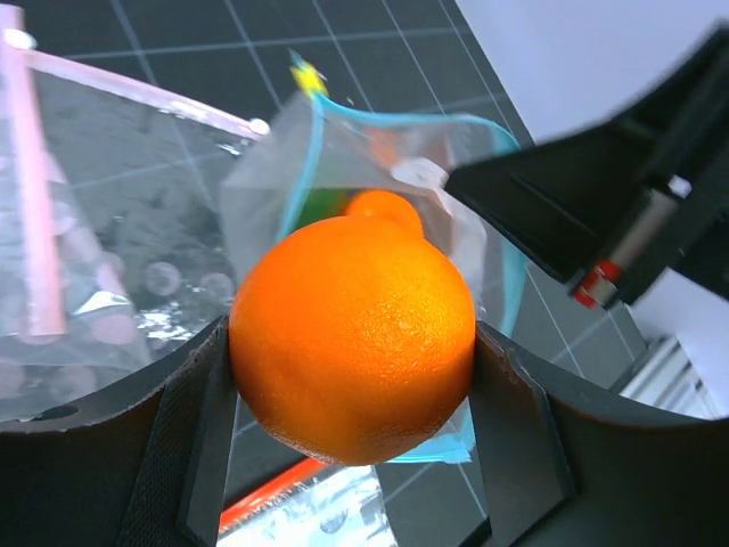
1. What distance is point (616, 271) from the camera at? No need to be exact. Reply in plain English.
Close to 159mm.
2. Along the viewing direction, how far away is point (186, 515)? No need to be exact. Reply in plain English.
Roughly 92mm from the viewpoint.
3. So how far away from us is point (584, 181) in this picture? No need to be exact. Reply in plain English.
About 180mm from the camera.
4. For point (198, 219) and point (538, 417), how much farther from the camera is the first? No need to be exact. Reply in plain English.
Roughly 277mm.
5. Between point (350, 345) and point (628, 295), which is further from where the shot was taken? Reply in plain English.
Point (628, 295), by depth.
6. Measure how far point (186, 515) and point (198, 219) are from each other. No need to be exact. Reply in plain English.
Just about 302mm.
